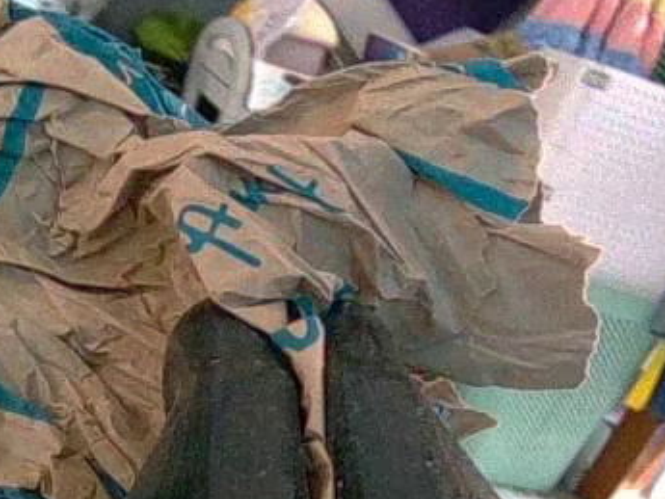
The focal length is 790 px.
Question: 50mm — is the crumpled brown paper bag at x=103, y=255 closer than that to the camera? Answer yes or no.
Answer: no

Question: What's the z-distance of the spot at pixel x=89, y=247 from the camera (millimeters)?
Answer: roughly 116mm

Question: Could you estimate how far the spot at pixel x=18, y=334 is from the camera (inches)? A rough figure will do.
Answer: roughly 4in

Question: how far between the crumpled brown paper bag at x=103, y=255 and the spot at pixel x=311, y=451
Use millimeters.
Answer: roughly 60mm

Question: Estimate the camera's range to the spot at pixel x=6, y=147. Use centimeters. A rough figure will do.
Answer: roughly 12cm

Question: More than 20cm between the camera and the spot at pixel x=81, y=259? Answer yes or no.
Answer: no

